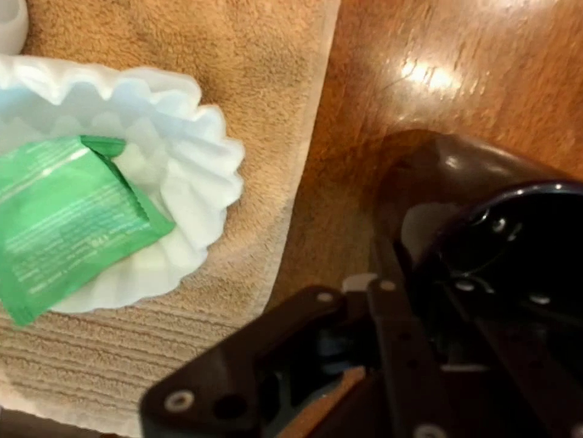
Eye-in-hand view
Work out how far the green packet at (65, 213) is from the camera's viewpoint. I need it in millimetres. 229 mm
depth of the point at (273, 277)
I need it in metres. 0.278 m
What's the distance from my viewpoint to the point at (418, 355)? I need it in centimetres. 8.9 cm
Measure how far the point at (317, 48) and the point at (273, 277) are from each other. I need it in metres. 0.135 m
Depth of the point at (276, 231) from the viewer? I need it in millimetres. 263 mm
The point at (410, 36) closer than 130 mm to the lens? no
